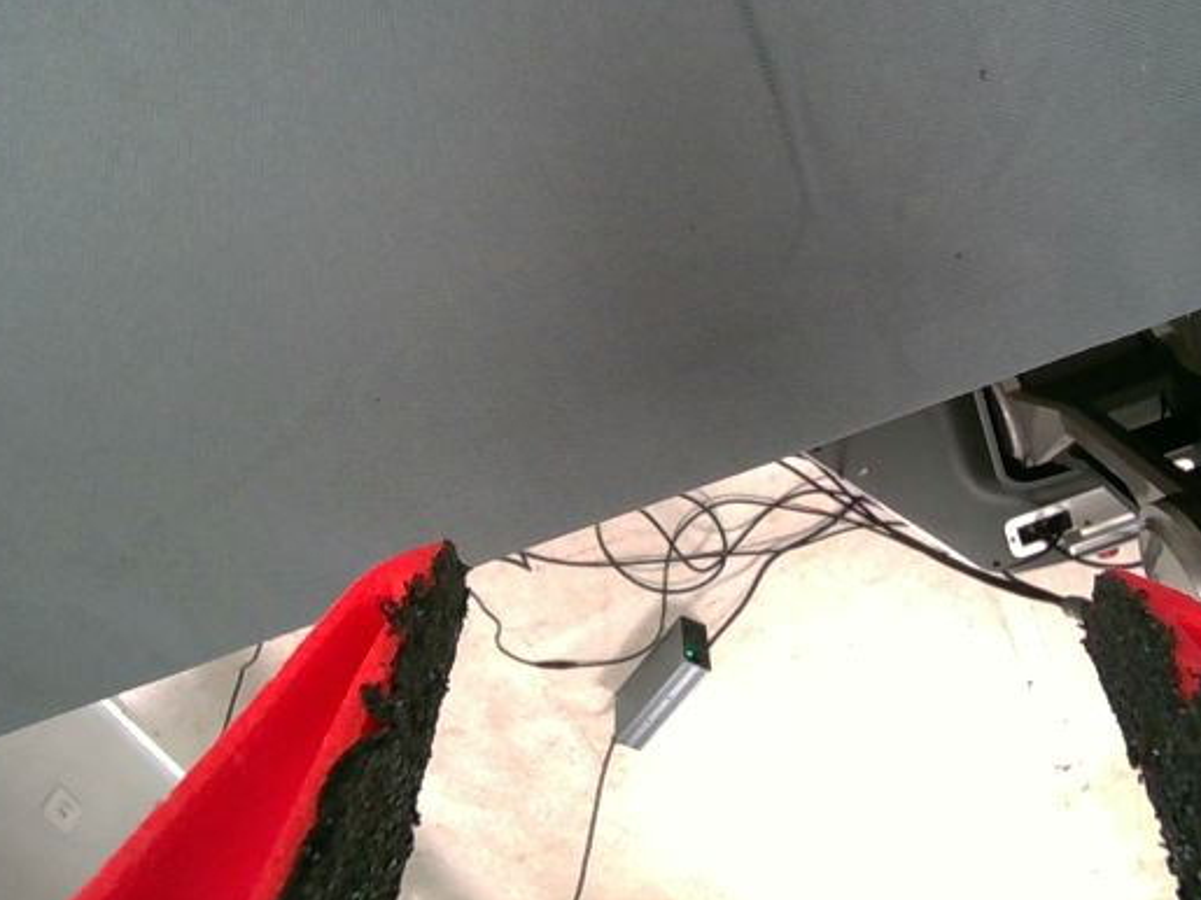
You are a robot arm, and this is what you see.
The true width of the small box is 8 centimeters.
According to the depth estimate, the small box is 126 centimeters from the camera.
